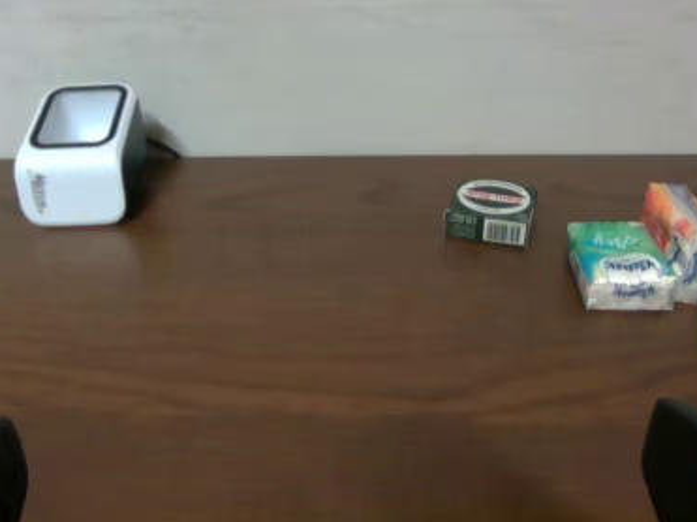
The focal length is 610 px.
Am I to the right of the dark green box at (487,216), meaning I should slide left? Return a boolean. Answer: false
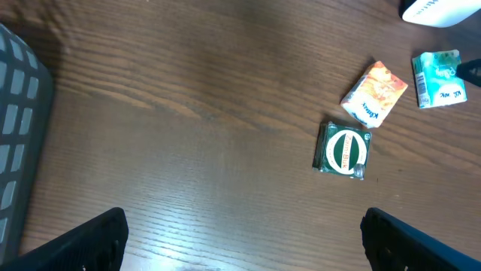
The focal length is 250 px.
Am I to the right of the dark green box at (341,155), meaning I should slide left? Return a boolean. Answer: false
